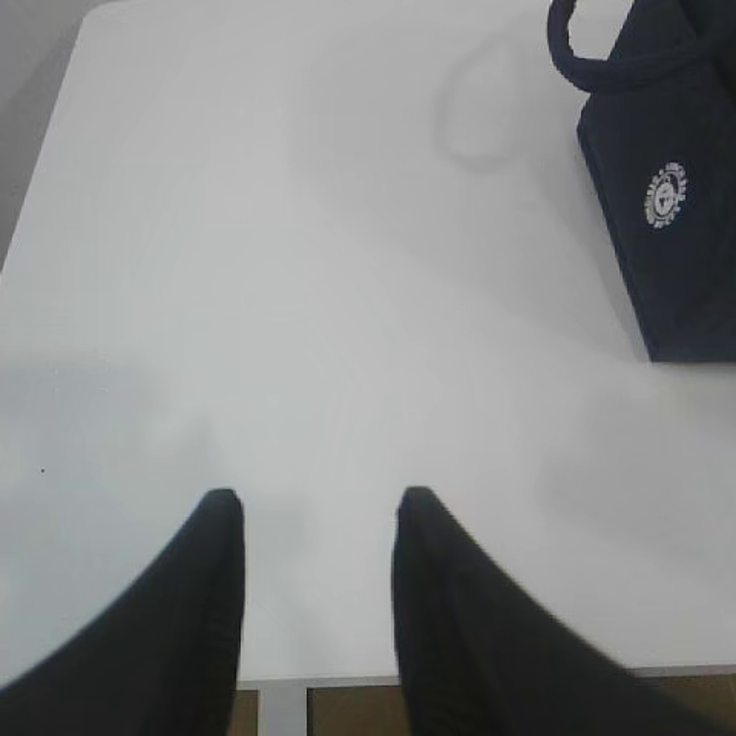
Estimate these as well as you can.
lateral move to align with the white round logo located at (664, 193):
Right 16.4 centimetres.
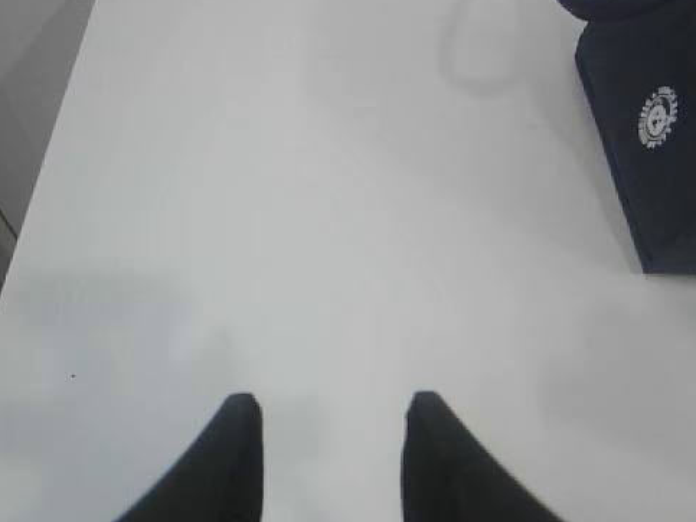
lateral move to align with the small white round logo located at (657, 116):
Right 16.4 centimetres.
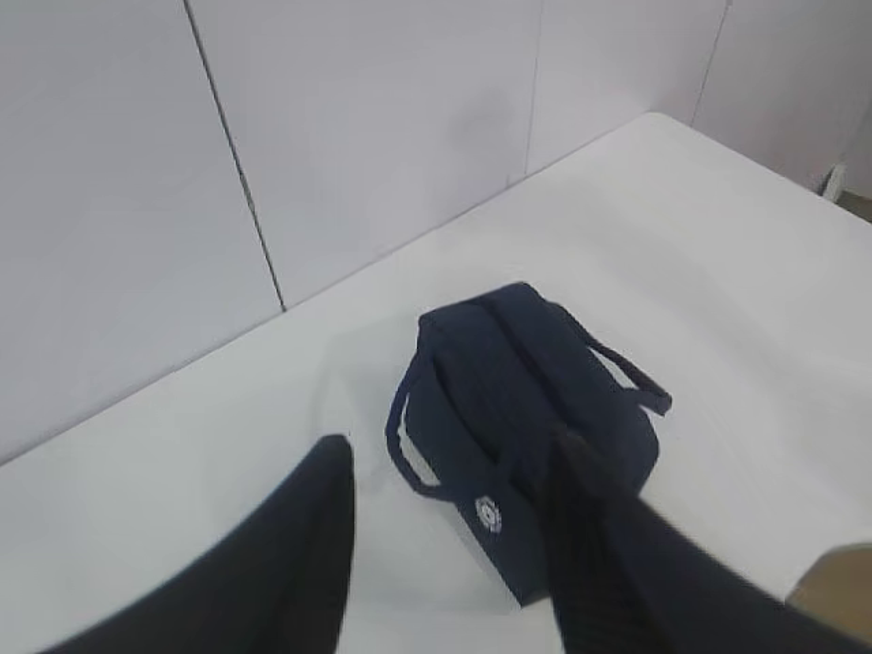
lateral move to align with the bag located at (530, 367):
Right 6.9 centimetres.
